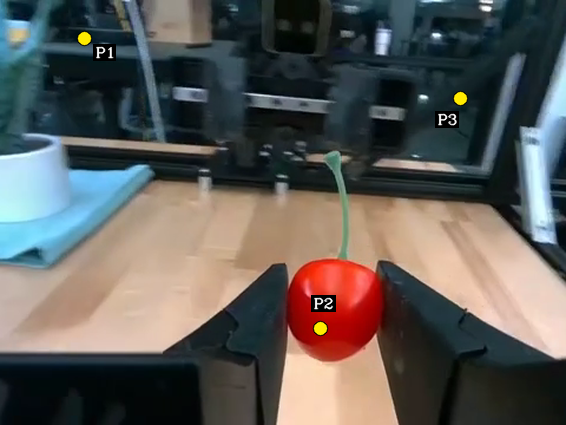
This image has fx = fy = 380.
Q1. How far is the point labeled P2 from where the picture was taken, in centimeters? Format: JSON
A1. {"result_cm": 9.1}

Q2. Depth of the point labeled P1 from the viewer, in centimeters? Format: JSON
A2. {"result_cm": 87.7}

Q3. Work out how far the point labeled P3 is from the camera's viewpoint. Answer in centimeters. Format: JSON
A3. {"result_cm": 48.5}

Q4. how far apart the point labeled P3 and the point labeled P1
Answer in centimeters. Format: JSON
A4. {"result_cm": 82.1}

